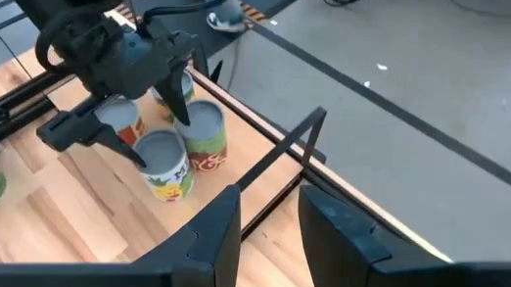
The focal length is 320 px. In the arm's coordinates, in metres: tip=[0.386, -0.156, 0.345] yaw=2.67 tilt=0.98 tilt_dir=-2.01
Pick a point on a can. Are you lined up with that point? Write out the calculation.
Can: pixel (160, 146)
Where the gripper would land if lowered straight down: below the picture
Error right in the picture ≈ -0.122 m
Error up in the picture ≈ 0.175 m
Picture right, in the arm's axes = (cos(yaw), sin(yaw)) = (cos(2.67), sin(2.67)) = (-0.891, 0.454)
Picture up, in the arm's axes = (-sin(yaw), cos(yaw)) = (-0.454, -0.891)
Move = error right · picture right + error up · picture up = -0.122 · (-0.891, 0.454) + 0.175 · (-0.454, -0.891) = (0.029, -0.211) m
Target = tip + move = (0.386, -0.156) + (0.029, -0.211) = (0.415, -0.367) m
Distance to move = √(0.029² + (-0.211)²) = 0.213 m
Lined up (within 0.02 m)? 0.213 ≥ 0.02, so no
